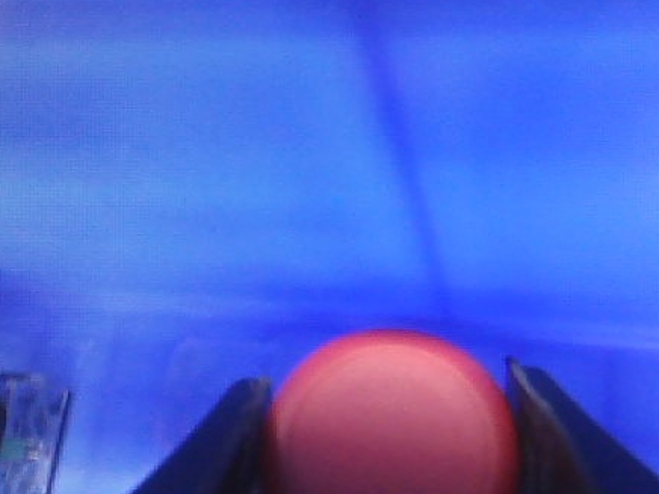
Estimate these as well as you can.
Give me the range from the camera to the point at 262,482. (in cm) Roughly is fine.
Approx. 10 cm.

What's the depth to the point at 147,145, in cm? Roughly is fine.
Approx. 12 cm.

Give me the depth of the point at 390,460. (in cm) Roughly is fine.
Approx. 10 cm.

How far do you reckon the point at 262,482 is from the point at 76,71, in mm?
Approx. 60 mm.

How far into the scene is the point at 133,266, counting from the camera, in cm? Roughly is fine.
Approx. 18 cm.

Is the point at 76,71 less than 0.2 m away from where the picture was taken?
Yes.

